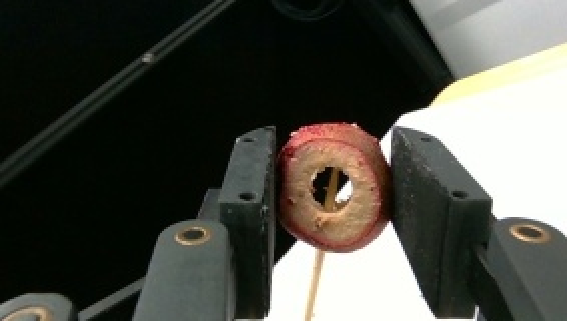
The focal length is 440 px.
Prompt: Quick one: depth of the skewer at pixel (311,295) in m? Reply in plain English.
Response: 0.40 m or so.

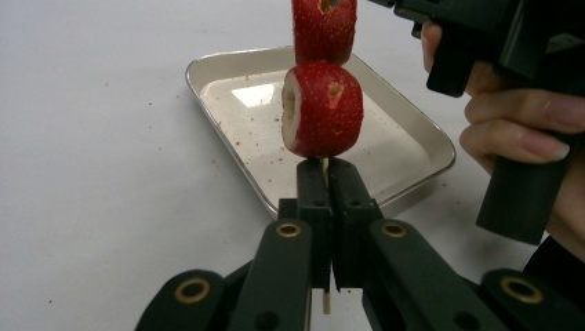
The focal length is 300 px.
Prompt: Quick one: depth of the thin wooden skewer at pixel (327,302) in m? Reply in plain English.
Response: 0.09 m or so.

